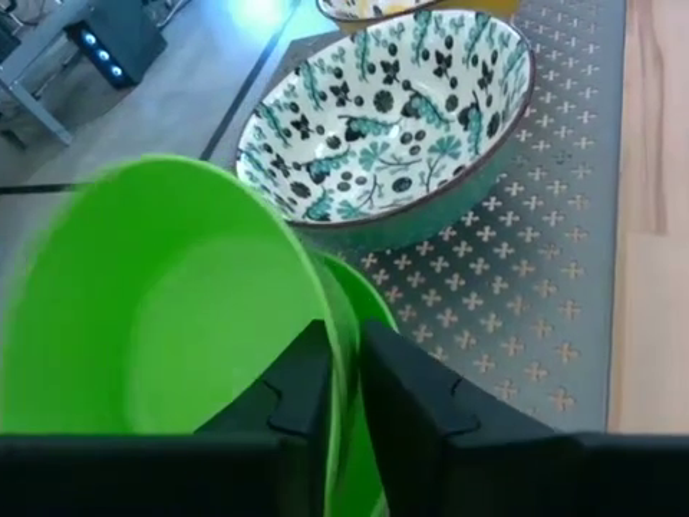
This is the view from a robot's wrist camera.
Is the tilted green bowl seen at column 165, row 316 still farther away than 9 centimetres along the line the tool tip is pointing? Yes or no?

no

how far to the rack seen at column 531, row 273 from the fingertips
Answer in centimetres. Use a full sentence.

The rack seen at column 531, row 273 lies roughly 9.7 centimetres from the fingertips.

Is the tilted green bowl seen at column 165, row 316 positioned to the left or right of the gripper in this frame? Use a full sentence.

Horizontally, the tilted green bowl seen at column 165, row 316 is offset from the gripper to the left.

